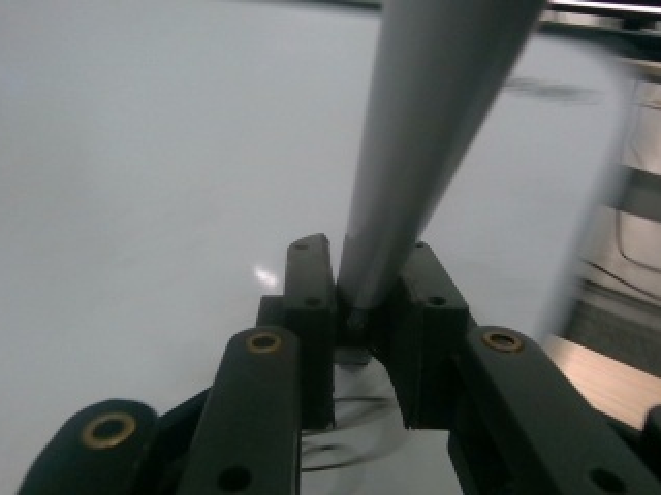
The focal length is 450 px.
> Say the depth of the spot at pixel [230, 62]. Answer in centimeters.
The spot at pixel [230, 62] lies at roughly 17.7 cm from the camera.
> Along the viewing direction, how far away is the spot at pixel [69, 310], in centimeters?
From where the picture was taken, the spot at pixel [69, 310] is about 15.8 cm away.
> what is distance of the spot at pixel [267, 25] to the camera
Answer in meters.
Looking through the camera, the spot at pixel [267, 25] is about 0.178 m away.
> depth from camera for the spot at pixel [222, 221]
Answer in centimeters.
The spot at pixel [222, 221] appears at a camera distance of 15.1 cm.
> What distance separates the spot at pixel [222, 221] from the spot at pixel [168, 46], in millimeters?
As the crow flies, the spot at pixel [222, 221] to the spot at pixel [168, 46] is 97 mm.
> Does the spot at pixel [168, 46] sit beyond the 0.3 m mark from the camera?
no
